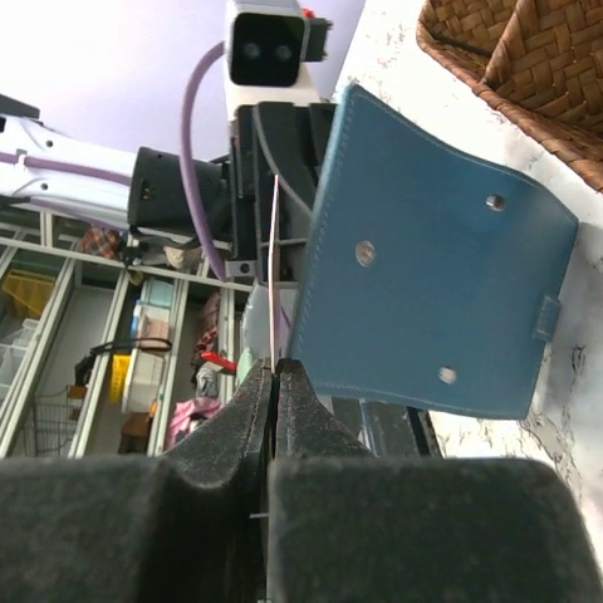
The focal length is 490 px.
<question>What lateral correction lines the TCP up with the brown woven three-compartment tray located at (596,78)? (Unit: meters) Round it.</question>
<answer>0.14 meters right</answer>
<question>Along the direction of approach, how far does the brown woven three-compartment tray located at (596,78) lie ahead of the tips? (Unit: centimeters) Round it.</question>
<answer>About 13 centimeters</answer>
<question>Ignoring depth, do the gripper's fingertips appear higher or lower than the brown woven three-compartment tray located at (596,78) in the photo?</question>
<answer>Lower</answer>
